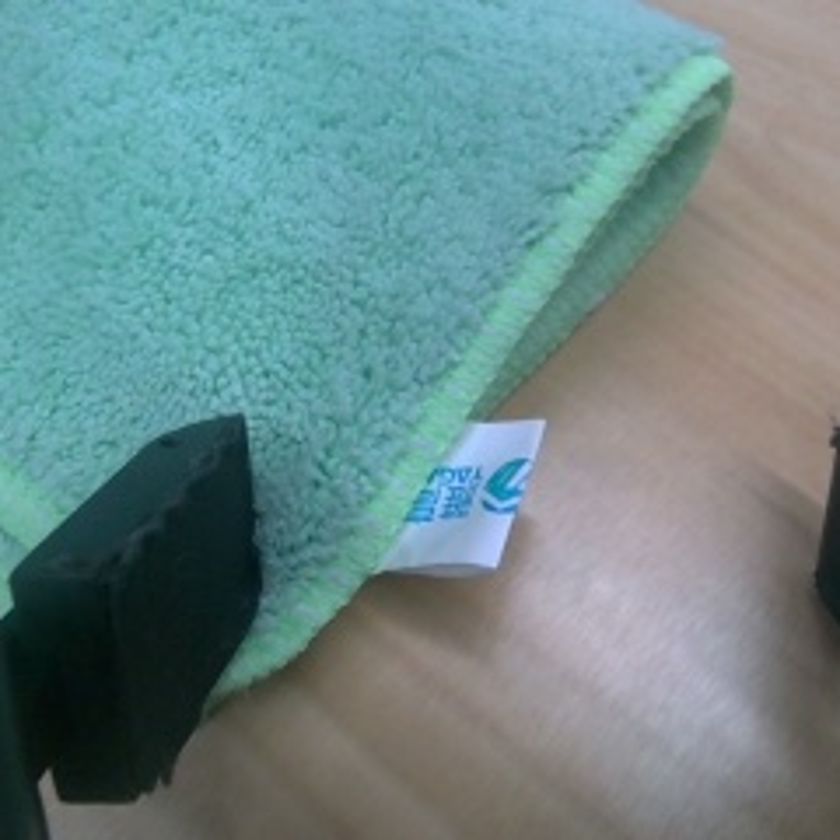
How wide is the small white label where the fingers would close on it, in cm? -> about 1.1 cm
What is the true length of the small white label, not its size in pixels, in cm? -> about 1.9 cm
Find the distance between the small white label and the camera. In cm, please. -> about 8.9 cm
